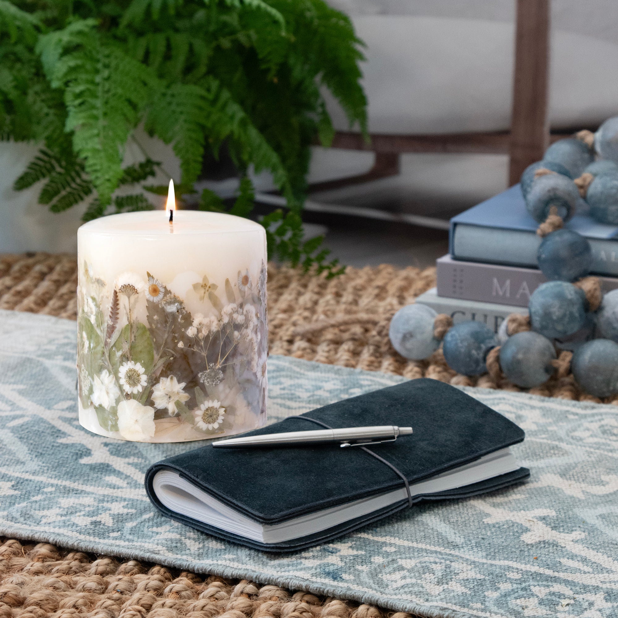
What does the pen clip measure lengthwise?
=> About 0.036 meters
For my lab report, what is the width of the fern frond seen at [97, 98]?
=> About 0.098 meters
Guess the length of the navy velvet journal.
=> About 0.230 meters
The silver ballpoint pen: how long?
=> About 0.124 meters
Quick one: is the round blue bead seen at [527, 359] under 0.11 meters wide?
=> Yes
